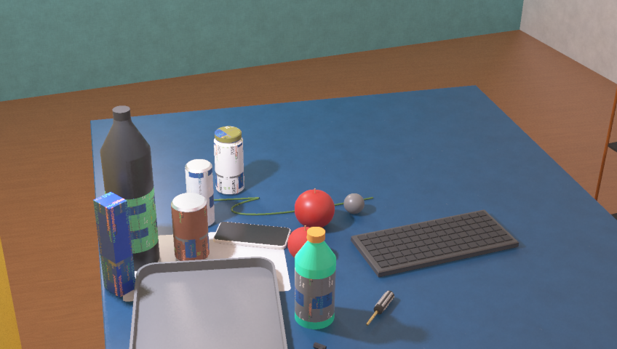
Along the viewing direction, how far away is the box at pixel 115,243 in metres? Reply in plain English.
Around 1.48m.
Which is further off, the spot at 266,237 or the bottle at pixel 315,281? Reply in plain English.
Probably the spot at 266,237.
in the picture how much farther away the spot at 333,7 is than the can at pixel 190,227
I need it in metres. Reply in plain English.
by 2.78m
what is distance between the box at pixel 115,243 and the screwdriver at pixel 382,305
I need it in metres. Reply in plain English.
Roughly 0.47m.
